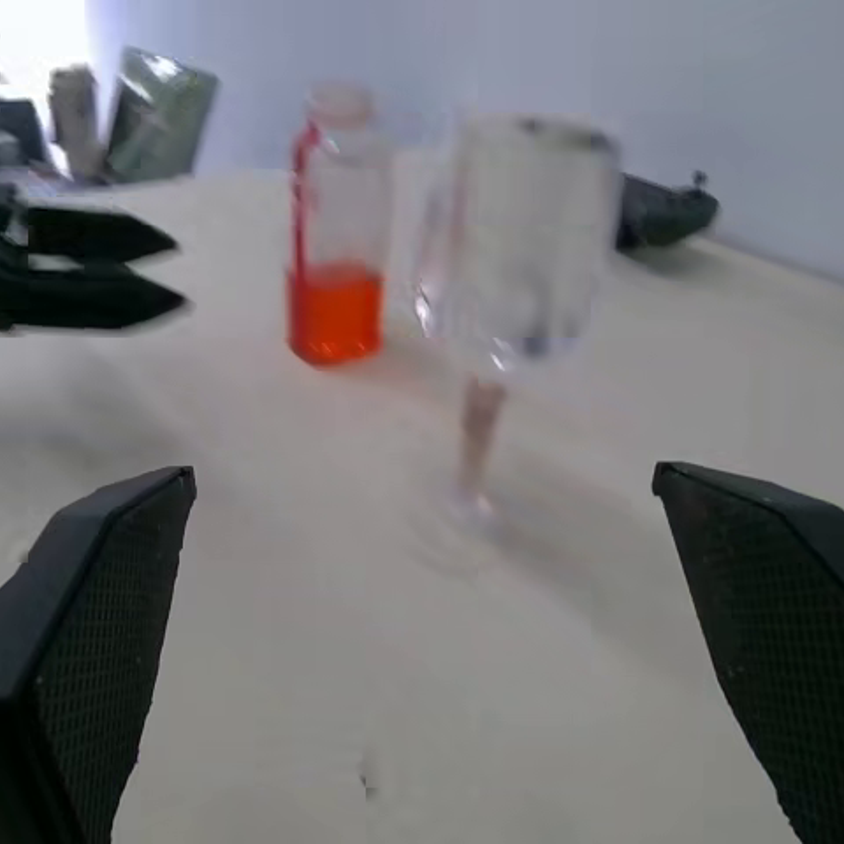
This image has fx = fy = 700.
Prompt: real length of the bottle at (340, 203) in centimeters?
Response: 15.7 centimeters

